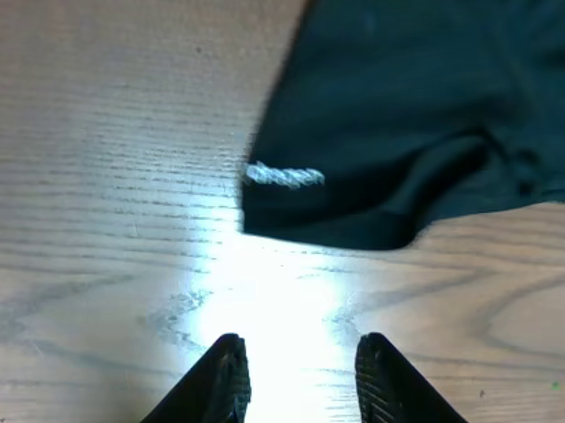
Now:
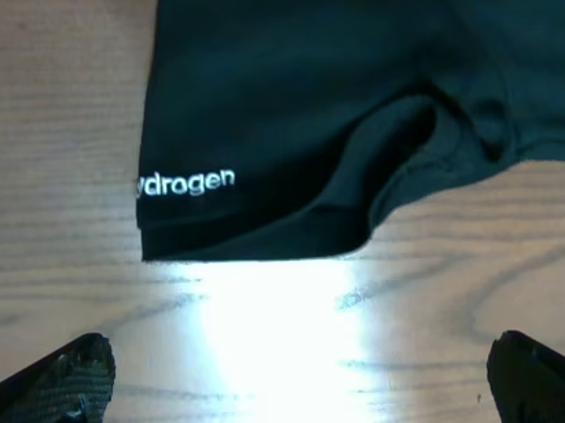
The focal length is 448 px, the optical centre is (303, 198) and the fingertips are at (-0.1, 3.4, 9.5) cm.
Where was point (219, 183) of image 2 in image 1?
[312, 182]
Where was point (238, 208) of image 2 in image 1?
[321, 201]
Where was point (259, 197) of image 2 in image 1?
[338, 196]
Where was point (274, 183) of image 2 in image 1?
[351, 187]
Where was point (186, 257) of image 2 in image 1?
[274, 235]
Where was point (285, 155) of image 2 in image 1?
[364, 166]
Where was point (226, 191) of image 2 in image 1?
[316, 188]
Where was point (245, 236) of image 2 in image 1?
[322, 224]
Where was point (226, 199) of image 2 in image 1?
[314, 194]
